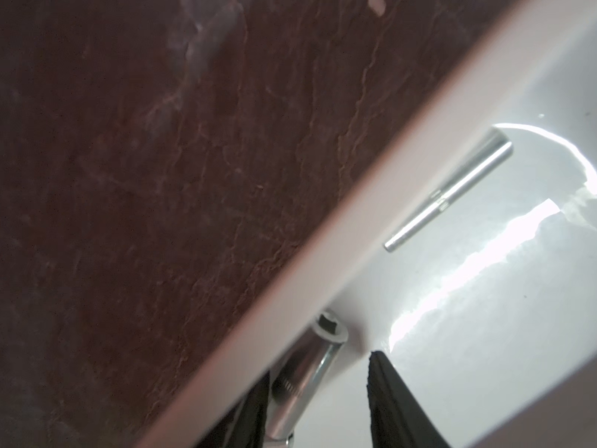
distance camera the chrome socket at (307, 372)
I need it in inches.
3.5 inches
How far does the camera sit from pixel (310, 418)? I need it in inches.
4.4 inches
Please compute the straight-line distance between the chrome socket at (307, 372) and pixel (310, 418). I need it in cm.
4.1 centimeters
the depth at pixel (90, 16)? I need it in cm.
8.9 centimeters
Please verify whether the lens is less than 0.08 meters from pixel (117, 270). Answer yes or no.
no
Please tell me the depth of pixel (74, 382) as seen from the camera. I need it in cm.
13.1 centimeters
